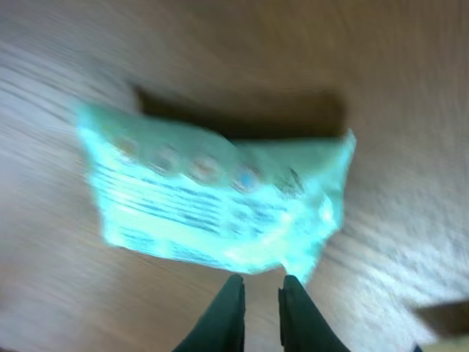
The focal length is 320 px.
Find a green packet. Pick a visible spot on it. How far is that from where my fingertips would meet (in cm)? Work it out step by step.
Where the fingertips would meet: pixel (260, 291), depth ≈ 9.5 cm
Green packet: pixel (215, 199), depth ≈ 13.0 cm
Forward = object depth - fingertip depth = 13.0 - 9.5 = 3.5 cm
Right of the fingertips ≈ -1.8 cm
Down from the fingertips ≈ -2.5 cm
Distance = sqrt(forward^2 + right^2 + down^2) = sqrt(3.5^2 + (-1.8)^2 + (-2.5)^2) = 4.7 cm
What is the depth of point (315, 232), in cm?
13.9
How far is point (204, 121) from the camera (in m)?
0.15
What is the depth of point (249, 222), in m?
0.13
